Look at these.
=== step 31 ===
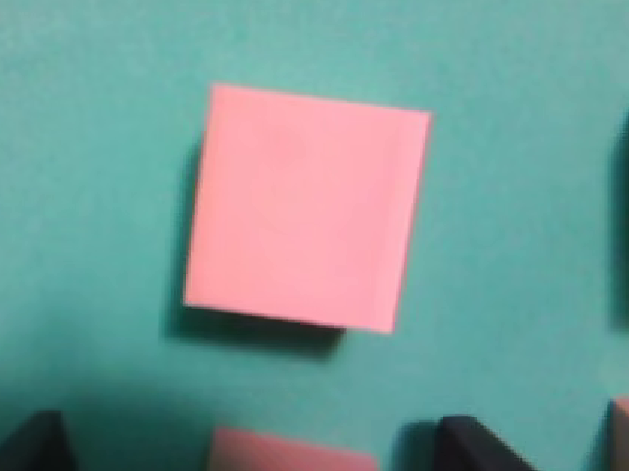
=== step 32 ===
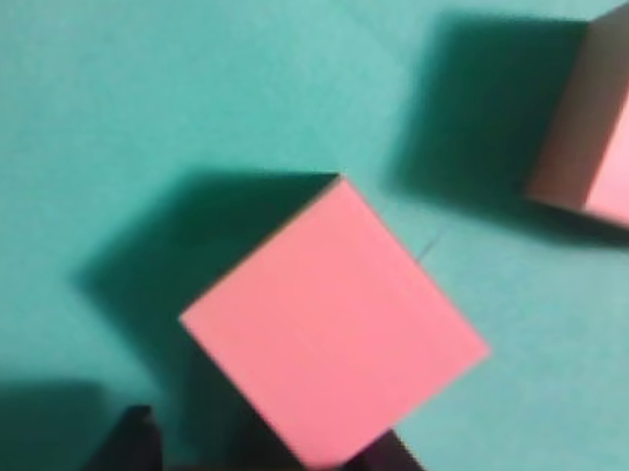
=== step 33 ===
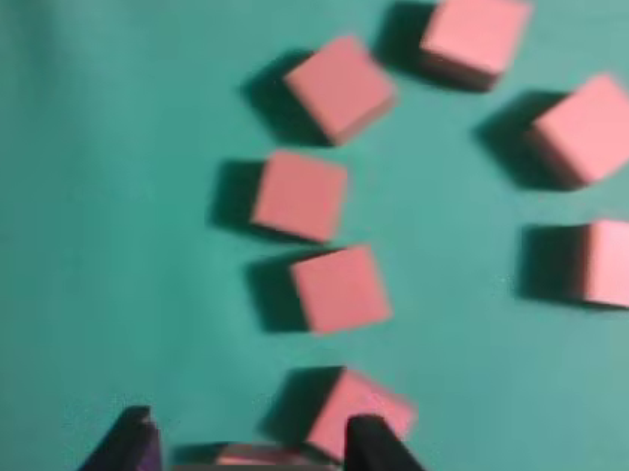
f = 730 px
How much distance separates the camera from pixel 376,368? 30.5 cm
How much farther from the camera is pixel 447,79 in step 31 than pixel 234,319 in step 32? 3.1 cm
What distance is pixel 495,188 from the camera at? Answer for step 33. 30.6 cm
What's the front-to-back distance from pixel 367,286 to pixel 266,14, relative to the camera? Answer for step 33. 4.4 cm
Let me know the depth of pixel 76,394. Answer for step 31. 13.3 cm
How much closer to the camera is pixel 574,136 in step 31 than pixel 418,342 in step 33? 17.2 cm
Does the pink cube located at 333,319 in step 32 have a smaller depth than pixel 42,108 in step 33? yes
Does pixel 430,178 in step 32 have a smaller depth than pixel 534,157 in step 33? yes
